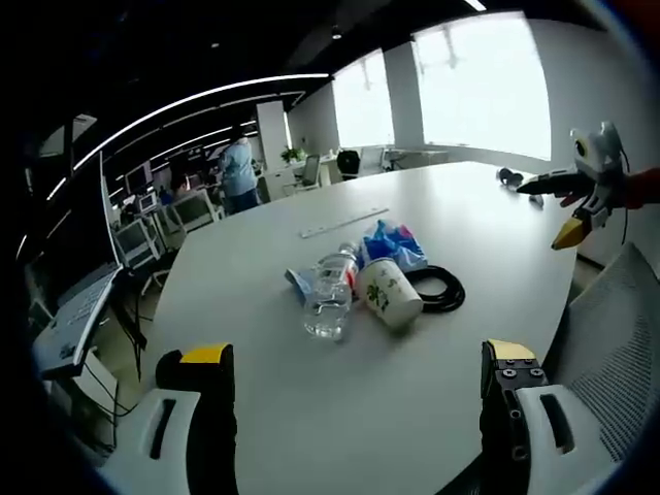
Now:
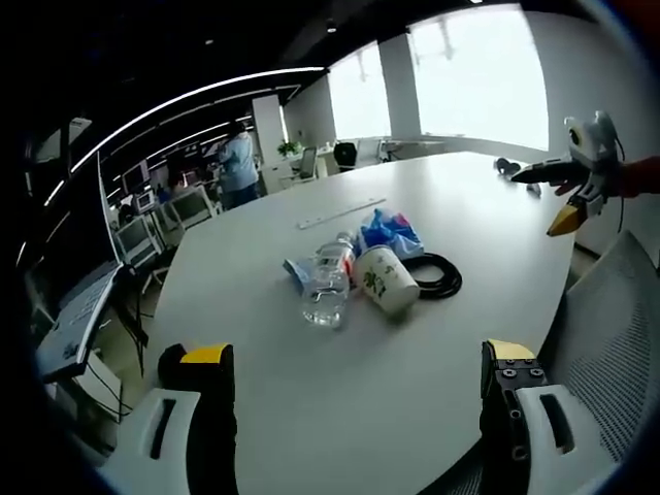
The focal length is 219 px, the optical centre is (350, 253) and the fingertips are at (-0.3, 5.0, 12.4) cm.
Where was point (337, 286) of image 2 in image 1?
[339, 298]
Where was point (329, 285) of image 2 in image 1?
[331, 297]
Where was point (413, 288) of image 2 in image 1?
[416, 302]
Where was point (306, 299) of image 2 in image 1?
[308, 311]
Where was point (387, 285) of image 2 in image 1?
[390, 298]
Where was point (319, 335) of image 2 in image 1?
[321, 346]
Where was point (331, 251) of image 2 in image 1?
[334, 262]
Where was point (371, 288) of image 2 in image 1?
[374, 301]
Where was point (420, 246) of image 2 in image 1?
[423, 259]
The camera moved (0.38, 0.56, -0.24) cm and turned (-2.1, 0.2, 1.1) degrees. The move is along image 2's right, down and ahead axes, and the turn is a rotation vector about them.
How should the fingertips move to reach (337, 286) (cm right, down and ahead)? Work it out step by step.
In image 1: (339, 298)
Lens distortion: small
Without the rotation = (339, 298) rotated by (2.1, -0.2, -1.1) degrees = (339, 290)
Shift in y = 290 - 286 = 4 px, too small to triangulate
Depth ≈ 30.1 cm
Right of the camera = (x - centre x) · depth / focal length = (337 - 350) · 30.1 / 219 = -1.8 cm
Down from the camera = (y - centre y) · depth / focal length = (286 - 253) · 30.1 / 219 = 4.5 cm
From the fingertips = (right, down, depth) - fingertips = (-1.8, 4.5, 30.1) - (-0.3, 5.0, 12.4) = (-1.5, -0.5, 17.7) cm
Would closing now pinch that exact spot? no
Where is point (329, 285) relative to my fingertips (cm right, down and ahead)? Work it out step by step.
In image 1: (331, 297)
Lens distortion: small
Without the rotation = (331, 297) rotated by (2.1, -0.2, -1.1) degrees = (331, 289)
Shift in y = 289 - 285 = 4 px, too small to triangulate
Depth ≈ 29.9 cm
Right of the camera = (x - centre x) · depth / focal length = (329 - 350) · 29.9 / 219 = -2.9 cm
Down from the camera = (y - centre y) · depth / focal length = (285 - 253) · 29.9 / 219 = 4.4 cm
From the fingertips = (right, down, depth) - fingertips = (-2.9, 4.4, 29.9) - (-0.3, 5.0, 12.4) = (-2.6, -0.6, 17.5) cm
Would closing now pinch that exact spot? no
